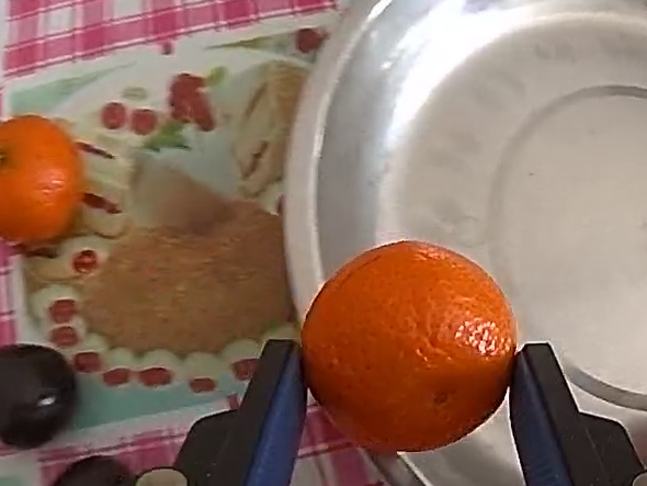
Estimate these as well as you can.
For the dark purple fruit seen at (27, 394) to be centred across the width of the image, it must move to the right.
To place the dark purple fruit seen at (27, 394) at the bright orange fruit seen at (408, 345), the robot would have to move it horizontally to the right in the image.
